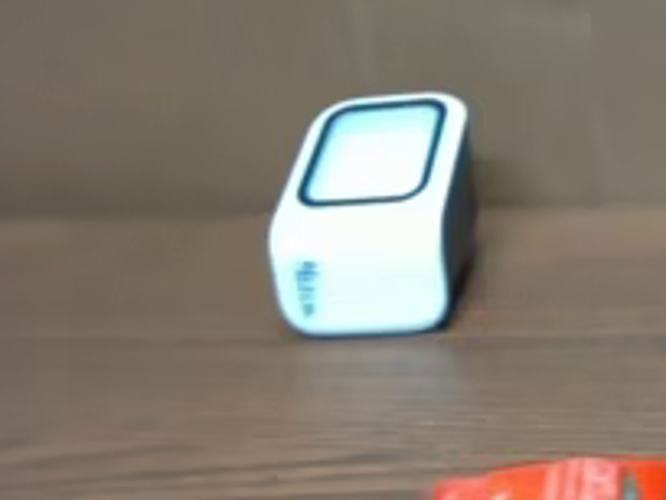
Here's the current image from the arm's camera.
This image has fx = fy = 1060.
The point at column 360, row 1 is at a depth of 0.658 metres.
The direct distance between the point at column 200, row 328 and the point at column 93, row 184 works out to 0.253 metres.
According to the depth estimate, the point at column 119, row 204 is 0.819 metres from the camera.
